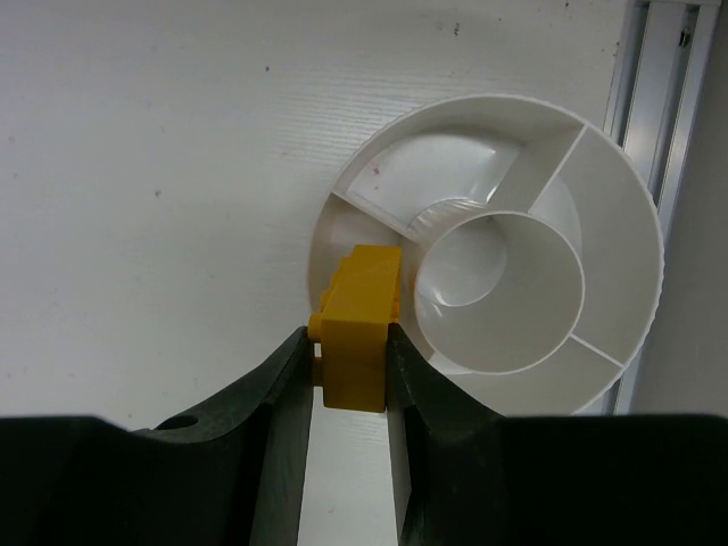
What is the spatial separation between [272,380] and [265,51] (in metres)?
0.223

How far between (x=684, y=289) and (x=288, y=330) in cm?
26.1

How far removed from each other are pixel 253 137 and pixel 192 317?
0.120 metres

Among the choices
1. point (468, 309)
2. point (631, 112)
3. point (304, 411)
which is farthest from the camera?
point (631, 112)

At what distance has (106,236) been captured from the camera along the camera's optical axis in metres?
0.278

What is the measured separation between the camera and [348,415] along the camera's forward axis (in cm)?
30.2

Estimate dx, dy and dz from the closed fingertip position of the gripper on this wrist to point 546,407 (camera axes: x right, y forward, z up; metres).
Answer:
(0.088, 0.057, -0.041)

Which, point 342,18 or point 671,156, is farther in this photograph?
point 671,156

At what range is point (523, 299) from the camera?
20.7cm

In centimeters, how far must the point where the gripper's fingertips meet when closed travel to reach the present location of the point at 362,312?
1.7

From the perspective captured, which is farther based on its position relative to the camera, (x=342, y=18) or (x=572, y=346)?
(x=342, y=18)

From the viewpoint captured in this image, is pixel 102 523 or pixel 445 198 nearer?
pixel 102 523

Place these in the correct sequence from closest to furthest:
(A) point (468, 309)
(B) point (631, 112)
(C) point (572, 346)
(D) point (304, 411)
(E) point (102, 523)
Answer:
1. (E) point (102, 523)
2. (D) point (304, 411)
3. (C) point (572, 346)
4. (A) point (468, 309)
5. (B) point (631, 112)

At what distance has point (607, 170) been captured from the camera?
185mm

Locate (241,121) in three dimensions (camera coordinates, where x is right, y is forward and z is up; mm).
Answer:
(-73, 264, 91)

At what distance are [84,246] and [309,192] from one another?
14.7cm

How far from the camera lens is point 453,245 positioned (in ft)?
0.822

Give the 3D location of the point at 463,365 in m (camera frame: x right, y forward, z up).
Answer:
(0.036, 0.167, -0.033)

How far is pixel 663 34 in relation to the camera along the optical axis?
263mm

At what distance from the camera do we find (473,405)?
8.2 centimetres

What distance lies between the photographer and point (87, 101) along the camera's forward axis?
10.35 inches

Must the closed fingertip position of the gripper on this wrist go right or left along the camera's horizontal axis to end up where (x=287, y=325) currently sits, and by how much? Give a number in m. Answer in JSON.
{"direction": "left", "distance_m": 0.045}

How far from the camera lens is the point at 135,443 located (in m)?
0.040

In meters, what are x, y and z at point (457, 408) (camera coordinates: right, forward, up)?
(0.016, 0.080, -0.023)

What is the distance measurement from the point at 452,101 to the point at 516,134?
6.9 cm

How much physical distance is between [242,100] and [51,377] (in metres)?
0.222

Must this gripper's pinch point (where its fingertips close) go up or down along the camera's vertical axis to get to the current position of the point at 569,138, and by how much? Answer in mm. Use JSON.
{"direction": "up", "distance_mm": 74}
